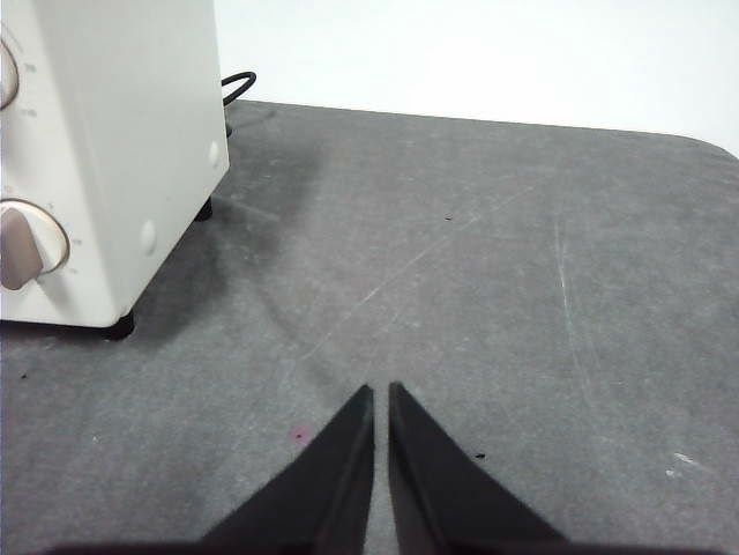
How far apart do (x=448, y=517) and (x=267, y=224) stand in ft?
1.204

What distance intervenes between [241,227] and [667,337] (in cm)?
31.3

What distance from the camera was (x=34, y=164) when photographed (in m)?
0.214

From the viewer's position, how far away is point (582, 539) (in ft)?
0.723

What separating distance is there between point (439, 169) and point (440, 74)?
18.5 cm

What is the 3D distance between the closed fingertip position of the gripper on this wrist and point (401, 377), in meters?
0.170

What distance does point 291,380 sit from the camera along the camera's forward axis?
0.924ft

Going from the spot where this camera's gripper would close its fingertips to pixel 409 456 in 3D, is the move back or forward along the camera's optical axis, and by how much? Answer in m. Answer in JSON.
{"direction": "back", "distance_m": 0.035}

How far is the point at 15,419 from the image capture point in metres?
0.246

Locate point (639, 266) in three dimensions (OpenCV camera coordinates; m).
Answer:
(0.204, -0.007, 0.411)

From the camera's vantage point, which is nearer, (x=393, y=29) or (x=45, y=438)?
(x=45, y=438)

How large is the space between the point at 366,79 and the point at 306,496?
0.654m

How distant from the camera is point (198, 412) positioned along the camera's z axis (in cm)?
25.9

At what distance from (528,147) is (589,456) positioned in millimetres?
442

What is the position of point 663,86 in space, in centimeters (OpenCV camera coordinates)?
(35.4, -23.7, 65.2)

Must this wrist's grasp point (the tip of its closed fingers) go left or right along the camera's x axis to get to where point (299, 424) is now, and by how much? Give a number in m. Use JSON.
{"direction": "left", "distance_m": 0.040}

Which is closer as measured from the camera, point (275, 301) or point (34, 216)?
point (34, 216)

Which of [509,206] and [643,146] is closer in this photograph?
[509,206]

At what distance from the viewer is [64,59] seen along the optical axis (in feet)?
0.654

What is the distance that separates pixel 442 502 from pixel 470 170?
50.1cm

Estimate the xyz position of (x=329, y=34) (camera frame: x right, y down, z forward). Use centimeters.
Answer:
(-6.0, -29.4, 63.6)

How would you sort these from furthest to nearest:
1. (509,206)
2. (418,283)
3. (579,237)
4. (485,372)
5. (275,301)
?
(509,206) > (579,237) > (418,283) > (275,301) > (485,372)

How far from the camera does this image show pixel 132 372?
10.88 inches

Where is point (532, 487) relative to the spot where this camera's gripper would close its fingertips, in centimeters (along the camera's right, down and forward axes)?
(6.9, 6.7, 11.6)

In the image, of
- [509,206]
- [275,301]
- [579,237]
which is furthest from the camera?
[509,206]

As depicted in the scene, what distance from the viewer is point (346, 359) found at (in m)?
0.299

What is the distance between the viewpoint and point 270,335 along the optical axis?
12.17 inches
